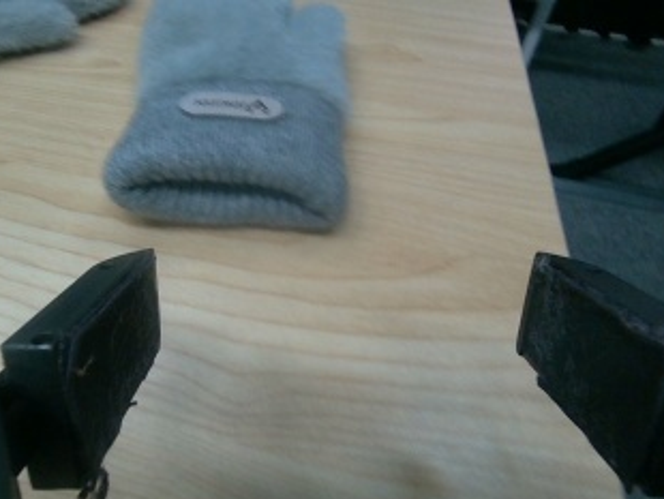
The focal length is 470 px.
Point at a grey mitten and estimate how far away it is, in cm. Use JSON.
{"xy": [228, 153], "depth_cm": 15.4}
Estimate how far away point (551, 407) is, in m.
0.132
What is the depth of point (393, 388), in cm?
13.4
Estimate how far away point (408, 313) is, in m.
0.152
